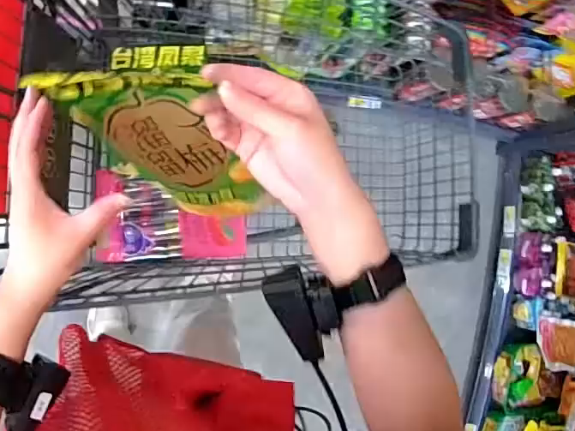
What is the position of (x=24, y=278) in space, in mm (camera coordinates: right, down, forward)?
(-183, 46, 338)

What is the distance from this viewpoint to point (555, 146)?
1482mm

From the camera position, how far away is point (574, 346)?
1.259 metres

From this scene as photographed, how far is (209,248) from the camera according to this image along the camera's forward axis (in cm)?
88.9

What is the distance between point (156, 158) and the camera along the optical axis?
457mm

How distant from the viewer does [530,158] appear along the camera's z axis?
1504 mm

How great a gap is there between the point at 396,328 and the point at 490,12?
0.989 meters

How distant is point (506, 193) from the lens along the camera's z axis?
157.6cm

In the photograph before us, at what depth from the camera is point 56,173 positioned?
2.236 ft

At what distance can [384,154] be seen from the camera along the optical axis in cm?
97.6

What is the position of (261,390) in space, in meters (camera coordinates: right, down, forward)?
(-0.022, 0.178, 0.519)

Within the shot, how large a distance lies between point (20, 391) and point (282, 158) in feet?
0.845

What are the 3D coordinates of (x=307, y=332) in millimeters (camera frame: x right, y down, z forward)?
(17, 85, 381)

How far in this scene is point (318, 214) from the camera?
0.365 metres
